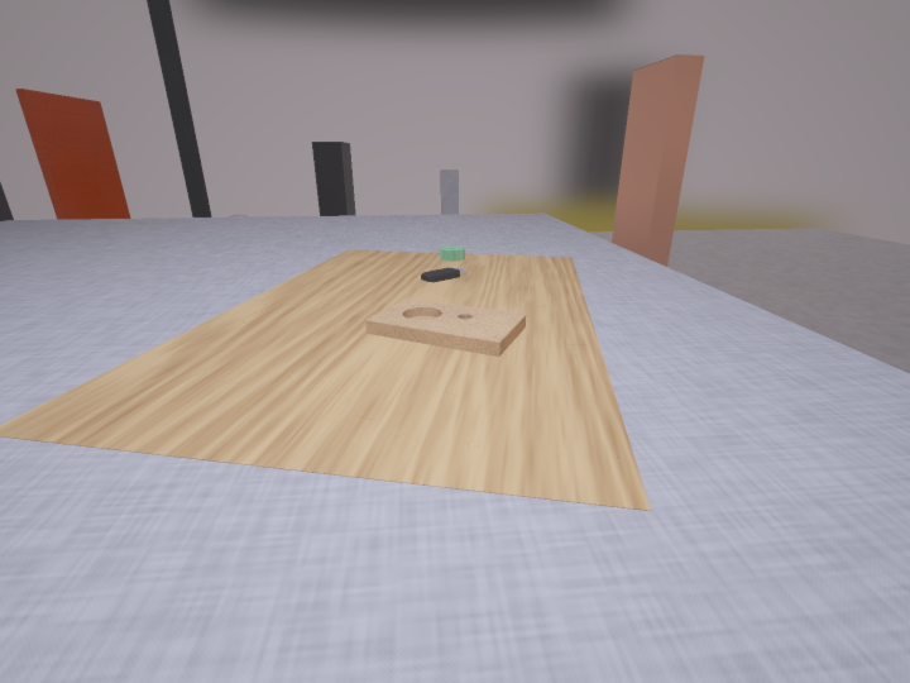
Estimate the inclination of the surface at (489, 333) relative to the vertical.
89 degrees
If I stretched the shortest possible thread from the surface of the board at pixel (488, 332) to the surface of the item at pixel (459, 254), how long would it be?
18.4cm
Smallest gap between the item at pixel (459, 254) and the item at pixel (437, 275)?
5.6cm
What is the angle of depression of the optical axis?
22 degrees
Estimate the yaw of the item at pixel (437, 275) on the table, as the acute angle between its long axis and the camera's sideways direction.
39 degrees
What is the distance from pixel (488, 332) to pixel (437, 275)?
16.9cm
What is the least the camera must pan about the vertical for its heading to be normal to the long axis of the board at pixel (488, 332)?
24 degrees
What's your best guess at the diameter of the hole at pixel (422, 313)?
2.9cm
